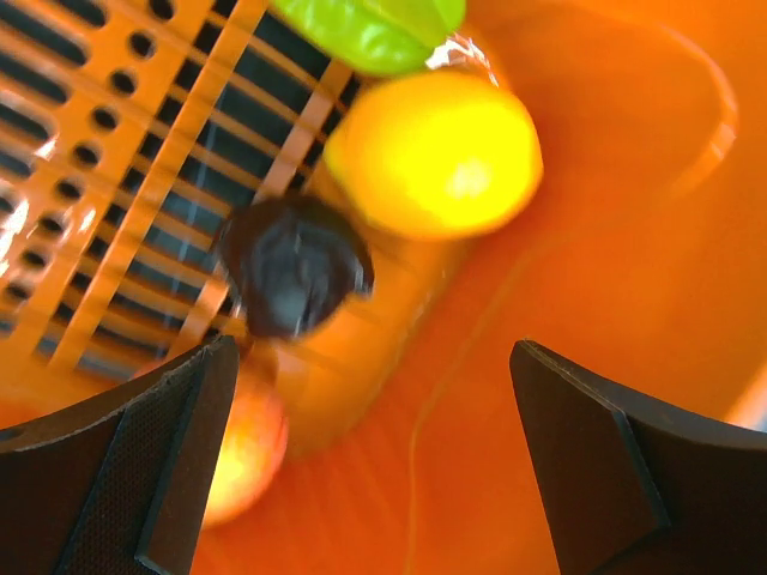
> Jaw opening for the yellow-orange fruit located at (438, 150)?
7.8 cm
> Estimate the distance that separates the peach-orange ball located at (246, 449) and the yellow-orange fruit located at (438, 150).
13.2 cm
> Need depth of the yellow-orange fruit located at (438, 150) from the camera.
16.3 cm
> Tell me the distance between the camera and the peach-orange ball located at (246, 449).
18.0 cm
